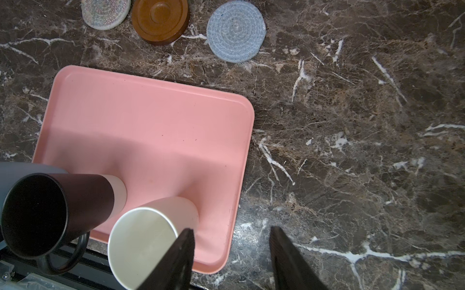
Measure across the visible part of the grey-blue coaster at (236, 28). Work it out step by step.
True size: about 10.6 cm
Edges: (209, 19), (262, 43)
Size in pixels = sqrt((262 - 209)^2 + (43 - 19)^2) = 58 px
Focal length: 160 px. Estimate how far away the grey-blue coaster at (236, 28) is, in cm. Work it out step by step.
Distance from the camera = focal length * true size / size in pixels = 160 * 10.6 / 58 = 29.2 cm
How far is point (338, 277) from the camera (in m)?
0.242
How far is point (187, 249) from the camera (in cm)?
8.1
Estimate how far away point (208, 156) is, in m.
0.274
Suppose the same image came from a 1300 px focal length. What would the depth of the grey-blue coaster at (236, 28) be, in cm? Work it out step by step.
Distance from the camera = focal length * true size / size in pixels = 1300 * 10.6 / 58 = 237.6 cm
